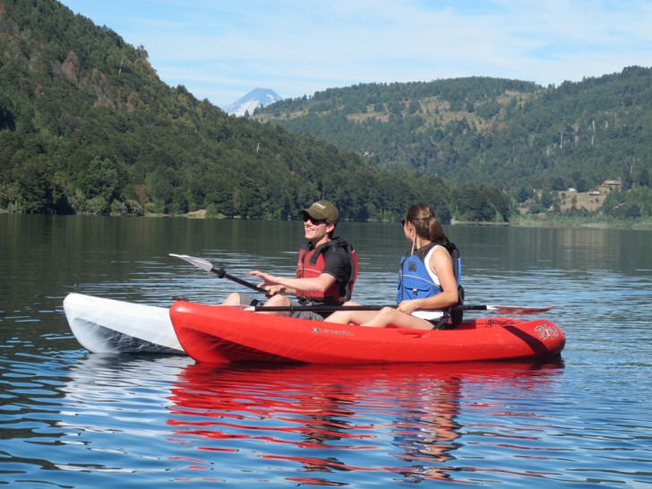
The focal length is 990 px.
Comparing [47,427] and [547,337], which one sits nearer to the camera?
[47,427]

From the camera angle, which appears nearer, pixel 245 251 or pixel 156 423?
pixel 156 423

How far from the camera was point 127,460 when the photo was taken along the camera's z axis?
809 cm

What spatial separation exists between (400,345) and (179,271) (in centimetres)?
1750

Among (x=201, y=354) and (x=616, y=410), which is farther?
(x=201, y=354)

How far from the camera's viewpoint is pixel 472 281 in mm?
29766

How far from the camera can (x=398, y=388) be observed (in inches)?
460

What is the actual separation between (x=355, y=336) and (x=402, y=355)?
0.78 m

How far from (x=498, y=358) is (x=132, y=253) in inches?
984

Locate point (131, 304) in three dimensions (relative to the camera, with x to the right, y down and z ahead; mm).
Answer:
(-2653, 823, 13430)

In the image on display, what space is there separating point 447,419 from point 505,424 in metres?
0.58

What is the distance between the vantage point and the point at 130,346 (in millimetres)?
13578

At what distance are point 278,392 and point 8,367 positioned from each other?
3504 mm

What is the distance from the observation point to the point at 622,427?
9.74m

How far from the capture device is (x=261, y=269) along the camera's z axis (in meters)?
32.2

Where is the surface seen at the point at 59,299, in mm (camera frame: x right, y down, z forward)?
(-5437, 1124, 20125)

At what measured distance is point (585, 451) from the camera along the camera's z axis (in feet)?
28.7

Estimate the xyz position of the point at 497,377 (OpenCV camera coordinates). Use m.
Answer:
(2.21, 1.72, 12.73)

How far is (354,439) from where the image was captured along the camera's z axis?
8.98 meters

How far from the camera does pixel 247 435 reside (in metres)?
9.00

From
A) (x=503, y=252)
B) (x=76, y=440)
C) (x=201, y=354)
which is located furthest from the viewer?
(x=503, y=252)

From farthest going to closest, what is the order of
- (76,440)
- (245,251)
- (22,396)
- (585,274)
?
(245,251) > (585,274) > (22,396) > (76,440)

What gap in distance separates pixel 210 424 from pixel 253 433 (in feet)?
1.79
